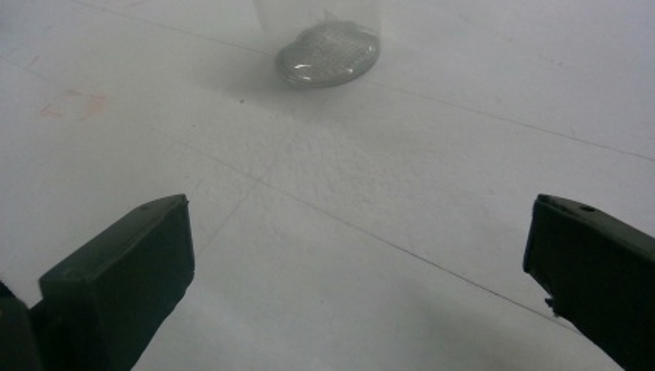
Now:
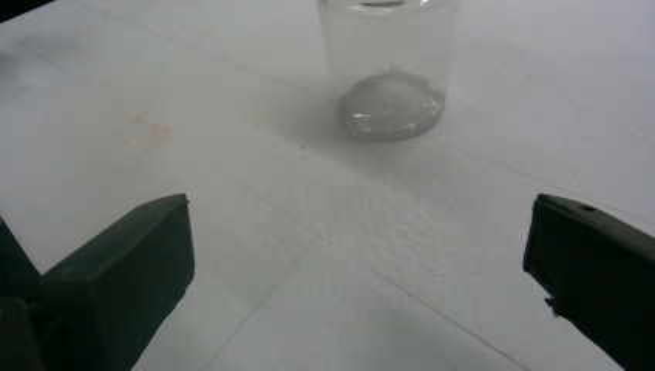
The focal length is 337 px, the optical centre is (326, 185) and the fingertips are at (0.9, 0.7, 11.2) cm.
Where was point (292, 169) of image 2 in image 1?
[232, 122]
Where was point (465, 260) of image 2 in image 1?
[399, 187]
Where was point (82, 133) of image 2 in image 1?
[10, 110]
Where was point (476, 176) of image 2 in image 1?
[409, 111]
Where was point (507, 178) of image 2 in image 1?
[438, 110]
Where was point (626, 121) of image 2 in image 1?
[547, 49]
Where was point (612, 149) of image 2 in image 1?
[534, 75]
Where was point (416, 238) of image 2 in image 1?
[353, 173]
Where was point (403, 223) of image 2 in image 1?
[341, 160]
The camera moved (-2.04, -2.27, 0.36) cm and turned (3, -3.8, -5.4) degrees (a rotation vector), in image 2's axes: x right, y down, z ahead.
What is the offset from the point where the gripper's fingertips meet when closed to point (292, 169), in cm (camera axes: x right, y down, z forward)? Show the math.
In image 1: (232, 122)
Lens distortion: small
Without the rotation = (232, 122) rotated by (-3, 3.8, 5.4) degrees = (262, 134)
Parallax in y = 134 − 169 = -35 px
Pixels from centre = 134 − 185 = -51 px
Depth = (focal length × move down − pixels from centre × move ahead) / parallax = (337 × (-2.27) − (-51) × 0.36) / (-35) = (-764.99 − (-18.36)) / (-35) = -746.63 / (-35) = 21.3 cm
Right of the camera = (x − centre x) × depth / focal length = (292 − 326) × 21.3 / 337 = -2.1 cm
Down from the camera = (y − centre y) × depth / focal length = (169 − 185) × 21.3 / 337 = -1.0 cm
Offset = (right, down, depth) − fingertips = (-2.1, -1.0, 21.3) − (0.9, 0.7, 11.2) = (-3.0, -1.7, 10.1) cm
If I closed now, would that point be between the fingertips? no
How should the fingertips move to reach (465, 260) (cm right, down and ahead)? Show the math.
In image 1: (399, 187)
Lens distortion: small
Without the rotation = (399, 187) rotated by (-3, 3.8, 5.4) degrees = (422, 213)
Parallax in y = 213 − 260 = -47 px
Pixels from centre = 213 − 185 = 28 px
Depth = (focal length × move down − pixels from centre × move ahead) / parallax = (337 × (-2.27) − 28 × 0.36) / (-47) = (-764.99 − 10.08) / (-47) = -775.07 / (-47) = 16.5 cm
Right of the camera = (x − centre x) × depth / focal length = (465 − 326) × 16.5 / 337 = 6.8 cm
Down from the camera = (y − centre y) × depth / focal length = (260 − 185) × 16.5 / 337 = 3.7 cm
Offset = (right, down, depth) − fingertips = (6.8, 3.7, 16.5) − (0.9, 0.7, 11.2) = (5.9, 3.0, 5.3) cm
If I closed now, would that point be between the fingertips? no
